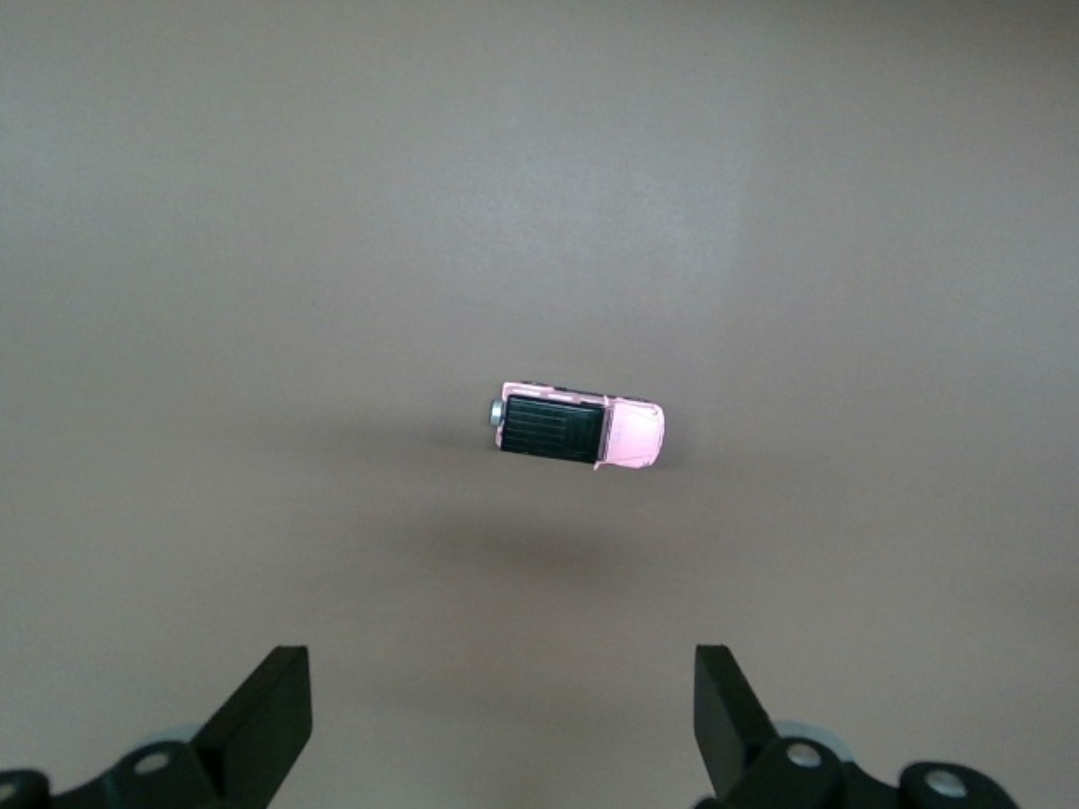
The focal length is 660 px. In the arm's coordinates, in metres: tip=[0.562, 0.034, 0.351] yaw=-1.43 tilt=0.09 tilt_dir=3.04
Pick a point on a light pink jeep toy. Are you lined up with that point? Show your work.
Light pink jeep toy: pixel (542, 420)
Going straight down, the gripper lands at: (539, 422)
Offset right in the picture ≈ 0.002 m
Offset up in the picture ≈ 0.002 m
Picture right, in the arm's axes = (cos(yaw), sin(yaw)) = (cos(-1.43), sin(-1.43)) = (0.140, -0.990)
Picture up, in the arm's axes = (-sin(yaw), cos(yaw)) = (0.990, 0.140)
Move = offset right · picture right + offset up · picture up = 0.002 · (0.140, -0.990) + 0.002 · (0.990, 0.140) = (0.002, -0.002) m
Goal = tip + move = (0.562, 0.034) + (0.002, -0.002) = (0.564, 0.032) m
Length of the move = √(0.002² + (-0.002)²) = 0.003 m
Lined up (within 0.02 m)? 0.003 < 0.02, so yes
